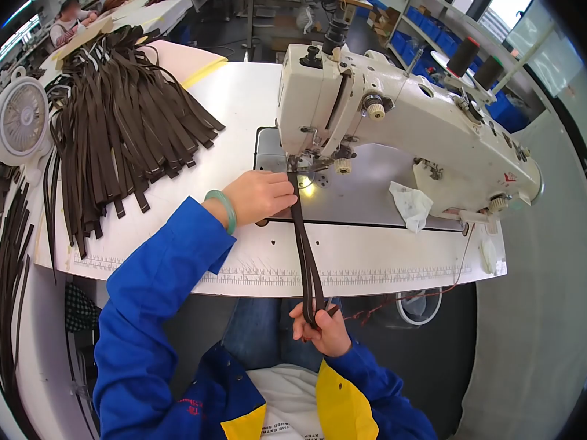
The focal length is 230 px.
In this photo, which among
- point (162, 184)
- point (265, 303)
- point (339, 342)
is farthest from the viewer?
point (265, 303)

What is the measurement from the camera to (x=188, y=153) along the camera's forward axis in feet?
1.089

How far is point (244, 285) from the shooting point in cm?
30.6

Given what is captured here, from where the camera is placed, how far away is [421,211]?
38.8cm

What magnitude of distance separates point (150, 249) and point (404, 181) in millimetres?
464

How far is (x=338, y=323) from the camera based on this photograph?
0.295 metres

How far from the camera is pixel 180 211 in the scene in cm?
27.4

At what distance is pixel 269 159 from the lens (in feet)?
1.234

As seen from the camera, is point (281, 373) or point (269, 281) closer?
point (269, 281)

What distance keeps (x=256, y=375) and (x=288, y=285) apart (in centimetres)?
21.4

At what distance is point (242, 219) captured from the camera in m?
0.286

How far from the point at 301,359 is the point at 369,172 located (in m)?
0.424

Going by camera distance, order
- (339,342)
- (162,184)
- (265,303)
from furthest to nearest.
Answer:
(265,303)
(162,184)
(339,342)

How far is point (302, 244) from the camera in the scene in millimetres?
329

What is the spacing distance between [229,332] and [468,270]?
56.7cm

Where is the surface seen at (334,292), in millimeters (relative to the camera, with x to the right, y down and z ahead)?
(64, 109, 325)

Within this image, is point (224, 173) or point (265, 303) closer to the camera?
point (224, 173)

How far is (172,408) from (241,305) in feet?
1.116

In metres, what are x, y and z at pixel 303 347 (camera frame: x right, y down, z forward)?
(0.025, 0.289, 0.453)

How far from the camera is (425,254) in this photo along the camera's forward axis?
1.214ft

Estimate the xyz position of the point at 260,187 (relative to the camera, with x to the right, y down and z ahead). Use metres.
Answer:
(-0.041, -0.041, 0.279)

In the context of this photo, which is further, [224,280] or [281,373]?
[281,373]

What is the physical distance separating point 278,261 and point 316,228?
0.261 ft
